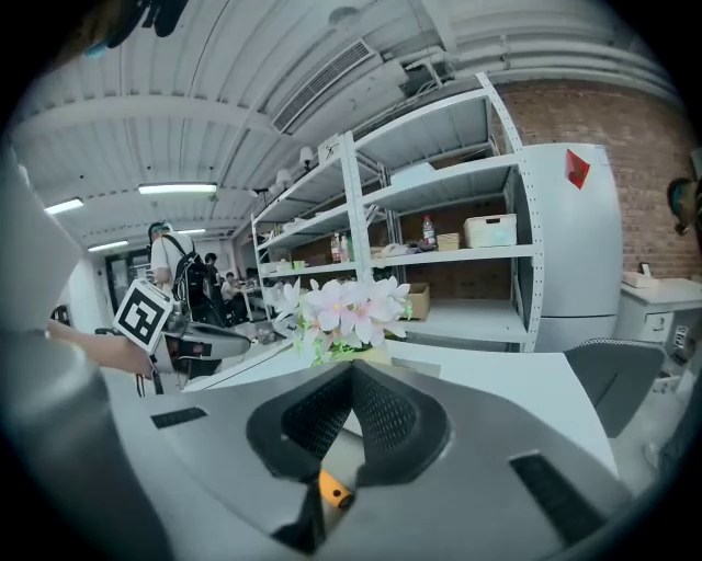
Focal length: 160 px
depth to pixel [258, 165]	2.25 m
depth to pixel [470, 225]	0.67 m
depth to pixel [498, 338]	0.63 m
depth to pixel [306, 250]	2.53 m
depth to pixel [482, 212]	1.05 m
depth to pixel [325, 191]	1.71 m
